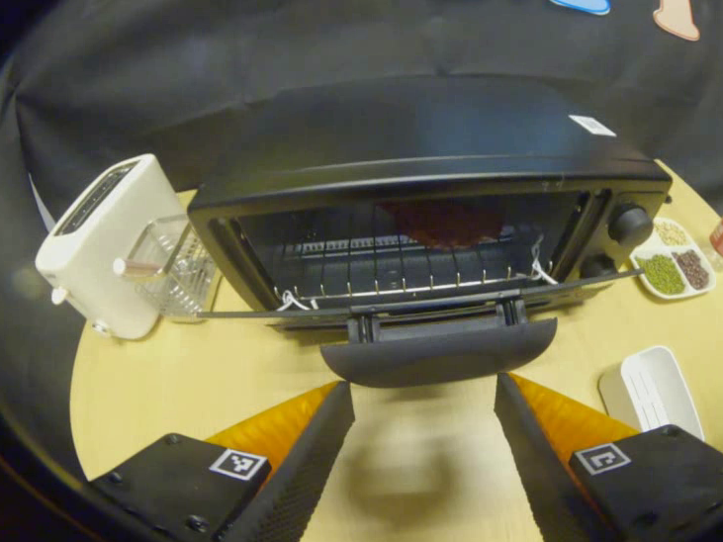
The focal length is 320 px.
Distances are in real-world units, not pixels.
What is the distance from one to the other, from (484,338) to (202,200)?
6.36 inches

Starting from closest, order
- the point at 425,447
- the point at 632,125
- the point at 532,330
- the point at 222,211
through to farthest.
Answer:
the point at 532,330
the point at 222,211
the point at 425,447
the point at 632,125

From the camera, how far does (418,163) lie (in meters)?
0.146

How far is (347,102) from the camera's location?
240 millimetres

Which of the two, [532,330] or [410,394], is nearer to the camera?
[532,330]

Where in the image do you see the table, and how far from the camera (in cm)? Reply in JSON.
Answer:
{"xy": [178, 386], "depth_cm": 26.3}

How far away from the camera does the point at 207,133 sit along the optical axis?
49.4 cm

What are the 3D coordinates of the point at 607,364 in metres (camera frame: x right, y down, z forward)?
(0.215, 0.105, 0.211)

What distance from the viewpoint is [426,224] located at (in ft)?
0.869

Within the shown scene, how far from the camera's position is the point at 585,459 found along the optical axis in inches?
2.18

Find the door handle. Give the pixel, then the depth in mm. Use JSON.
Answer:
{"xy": [437, 354], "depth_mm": 134}

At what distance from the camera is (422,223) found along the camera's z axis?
0.874 feet

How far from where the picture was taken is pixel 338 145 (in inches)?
6.77

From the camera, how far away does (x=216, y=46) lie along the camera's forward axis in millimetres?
348

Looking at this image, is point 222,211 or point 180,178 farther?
point 180,178

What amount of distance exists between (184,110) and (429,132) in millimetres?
520

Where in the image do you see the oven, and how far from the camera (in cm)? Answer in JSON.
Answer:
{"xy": [425, 178], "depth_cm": 13.6}

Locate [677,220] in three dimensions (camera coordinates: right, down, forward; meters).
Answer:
(0.472, -0.076, 0.293)

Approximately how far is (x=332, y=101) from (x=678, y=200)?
57.8 centimetres

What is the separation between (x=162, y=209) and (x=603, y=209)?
0.446 metres
